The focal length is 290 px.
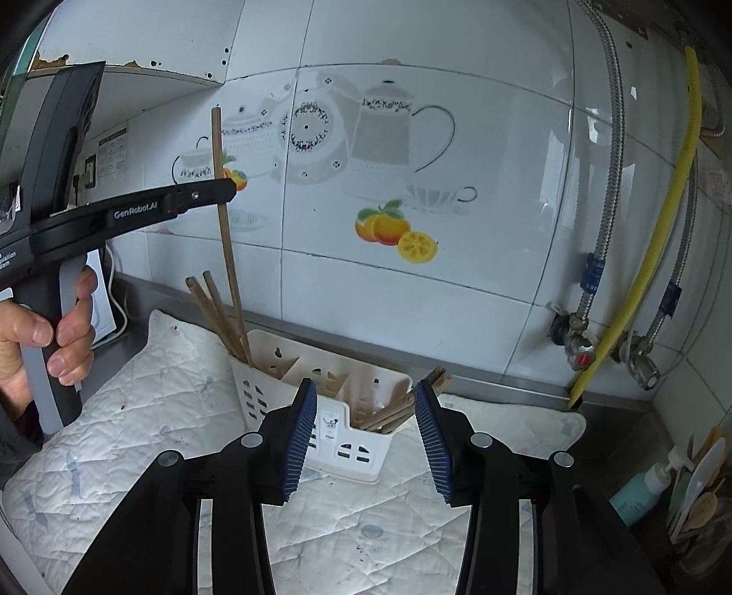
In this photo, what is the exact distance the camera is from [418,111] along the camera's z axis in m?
0.266

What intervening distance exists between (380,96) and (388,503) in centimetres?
47.0

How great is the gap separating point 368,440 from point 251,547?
24.7 centimetres

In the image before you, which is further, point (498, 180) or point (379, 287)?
point (379, 287)

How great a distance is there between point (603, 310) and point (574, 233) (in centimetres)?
11.2

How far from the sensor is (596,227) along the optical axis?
9.96 inches

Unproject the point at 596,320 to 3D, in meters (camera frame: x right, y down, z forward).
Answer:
(0.302, 0.025, 0.289)

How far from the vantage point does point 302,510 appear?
0.255 meters

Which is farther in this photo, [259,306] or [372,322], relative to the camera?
[259,306]

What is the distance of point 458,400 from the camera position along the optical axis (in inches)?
13.66

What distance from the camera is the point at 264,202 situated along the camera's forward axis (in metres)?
0.354

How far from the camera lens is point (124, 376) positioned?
0.371m

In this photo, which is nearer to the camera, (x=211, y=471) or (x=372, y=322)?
(x=211, y=471)

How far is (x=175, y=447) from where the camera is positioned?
287 millimetres

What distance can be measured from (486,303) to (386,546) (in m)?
0.306

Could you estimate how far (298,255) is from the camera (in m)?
0.371

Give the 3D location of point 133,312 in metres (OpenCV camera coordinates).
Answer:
(-0.553, 0.027, 0.522)

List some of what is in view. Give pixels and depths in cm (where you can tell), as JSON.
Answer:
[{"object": "steel counter", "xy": [613, 432]}, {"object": "white utensil caddy", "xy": [364, 441], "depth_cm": 26.8}, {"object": "teal soap bottle", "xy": [645, 488]}]
